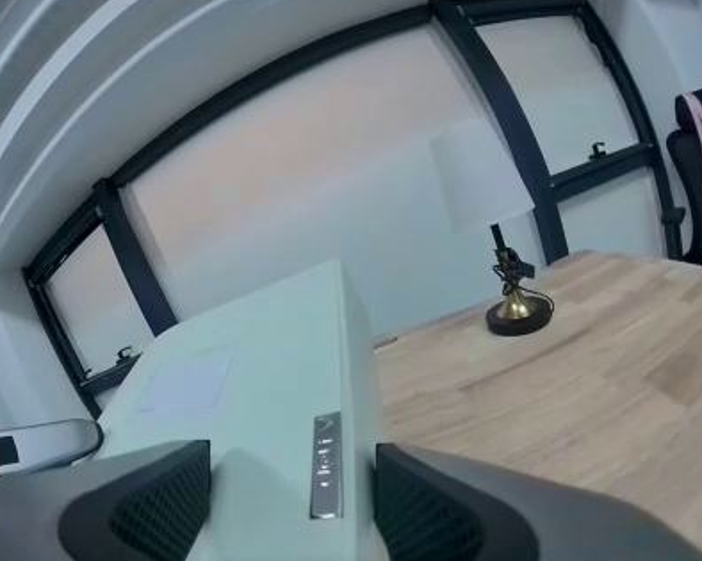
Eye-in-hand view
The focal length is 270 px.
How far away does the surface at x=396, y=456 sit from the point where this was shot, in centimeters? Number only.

7.4

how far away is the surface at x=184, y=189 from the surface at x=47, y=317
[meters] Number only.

1.249

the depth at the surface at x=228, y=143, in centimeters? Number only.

96.0

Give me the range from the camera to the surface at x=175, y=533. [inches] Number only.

1.9

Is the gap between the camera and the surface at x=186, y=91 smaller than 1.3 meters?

Yes.

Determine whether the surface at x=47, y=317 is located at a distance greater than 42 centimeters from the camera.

Yes.

